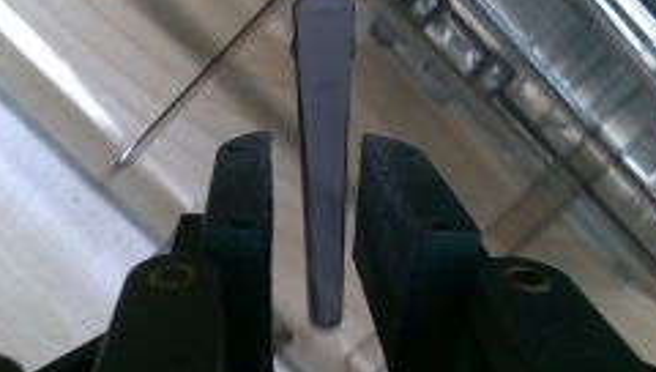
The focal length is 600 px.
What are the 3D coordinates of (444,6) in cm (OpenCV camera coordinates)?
(3.9, -6.1, 20.5)

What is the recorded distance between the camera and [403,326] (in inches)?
3.16

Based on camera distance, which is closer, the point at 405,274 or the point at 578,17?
the point at 405,274

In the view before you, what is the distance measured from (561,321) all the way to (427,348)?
0.068ft

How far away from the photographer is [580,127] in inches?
8.50

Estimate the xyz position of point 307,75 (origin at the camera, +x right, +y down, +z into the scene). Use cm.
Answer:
(-0.3, -1.6, 8.8)

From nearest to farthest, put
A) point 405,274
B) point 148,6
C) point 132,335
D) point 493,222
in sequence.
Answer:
point 132,335 → point 405,274 → point 148,6 → point 493,222

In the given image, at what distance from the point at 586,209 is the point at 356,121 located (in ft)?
0.288

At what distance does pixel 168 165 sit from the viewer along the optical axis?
20.4cm

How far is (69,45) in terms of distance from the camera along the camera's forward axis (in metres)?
0.194

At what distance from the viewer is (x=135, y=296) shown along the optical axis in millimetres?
65

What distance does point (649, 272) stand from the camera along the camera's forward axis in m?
0.227

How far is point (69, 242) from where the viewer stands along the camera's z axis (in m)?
0.204

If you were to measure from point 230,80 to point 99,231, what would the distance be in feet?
0.232

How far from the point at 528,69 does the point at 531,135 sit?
0.023m

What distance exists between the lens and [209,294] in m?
0.066

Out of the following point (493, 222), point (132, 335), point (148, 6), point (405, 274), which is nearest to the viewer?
point (132, 335)

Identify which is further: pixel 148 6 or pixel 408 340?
pixel 148 6

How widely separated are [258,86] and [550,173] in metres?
0.107

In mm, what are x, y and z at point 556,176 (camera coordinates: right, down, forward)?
(79, -4, 218)

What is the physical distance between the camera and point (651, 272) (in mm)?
227

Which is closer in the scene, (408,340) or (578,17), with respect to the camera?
(408,340)

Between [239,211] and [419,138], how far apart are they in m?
0.142
